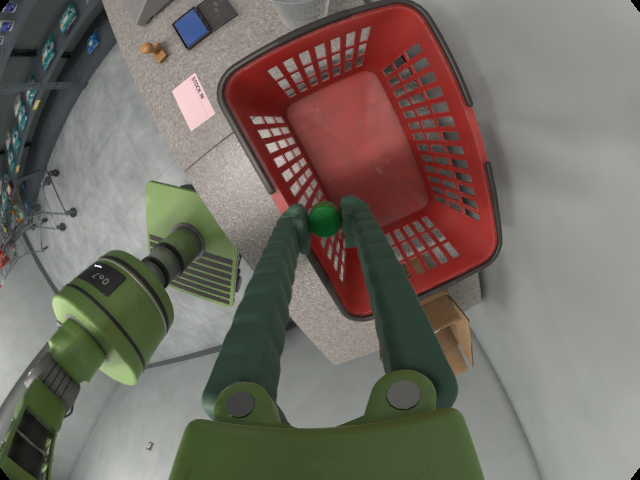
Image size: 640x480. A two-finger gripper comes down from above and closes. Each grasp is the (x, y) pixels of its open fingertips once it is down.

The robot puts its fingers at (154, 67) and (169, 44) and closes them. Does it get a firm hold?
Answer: No

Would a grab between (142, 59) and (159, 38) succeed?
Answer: Yes

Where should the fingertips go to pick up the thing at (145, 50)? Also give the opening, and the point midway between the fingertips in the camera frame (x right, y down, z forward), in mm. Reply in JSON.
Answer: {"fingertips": [[143, 60], [160, 38]], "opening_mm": 68, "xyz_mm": [-398, -449, 325]}

